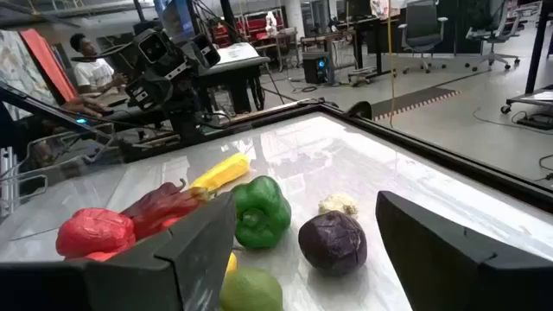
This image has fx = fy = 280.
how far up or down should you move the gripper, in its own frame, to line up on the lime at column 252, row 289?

13.6 cm down

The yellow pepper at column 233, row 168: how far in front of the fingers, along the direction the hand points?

37.4 cm

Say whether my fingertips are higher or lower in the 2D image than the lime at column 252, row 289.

higher

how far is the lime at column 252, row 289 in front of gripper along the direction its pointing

9.1 cm

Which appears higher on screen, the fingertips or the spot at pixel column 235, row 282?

the fingertips

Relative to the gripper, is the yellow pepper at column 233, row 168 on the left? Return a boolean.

true

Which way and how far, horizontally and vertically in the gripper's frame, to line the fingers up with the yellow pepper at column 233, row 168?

10.0 cm to the left, 14.0 cm down

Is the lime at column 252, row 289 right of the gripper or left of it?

left

